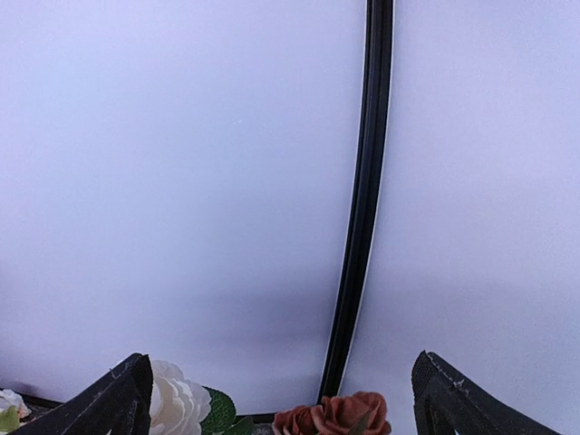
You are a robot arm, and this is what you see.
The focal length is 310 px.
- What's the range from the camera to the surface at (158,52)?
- 351 millimetres
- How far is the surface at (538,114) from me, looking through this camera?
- 174 millimetres
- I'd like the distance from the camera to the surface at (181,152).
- 404 millimetres
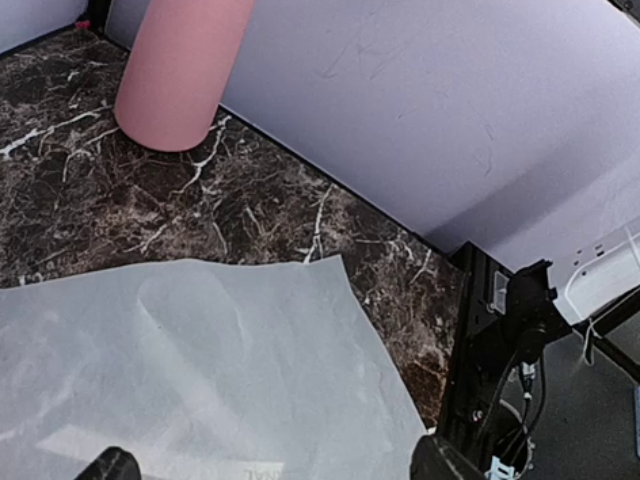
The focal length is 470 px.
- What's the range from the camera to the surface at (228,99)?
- 710 millimetres
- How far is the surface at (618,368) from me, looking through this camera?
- 733 millimetres
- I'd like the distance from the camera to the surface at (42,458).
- 272 millimetres
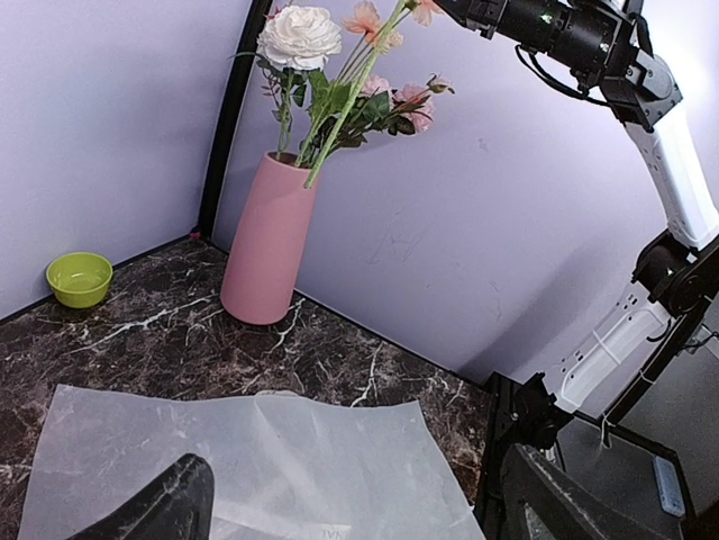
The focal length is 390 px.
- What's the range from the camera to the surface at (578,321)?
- 648 millimetres
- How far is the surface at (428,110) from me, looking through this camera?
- 489 millimetres
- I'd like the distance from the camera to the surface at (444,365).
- 781 millimetres
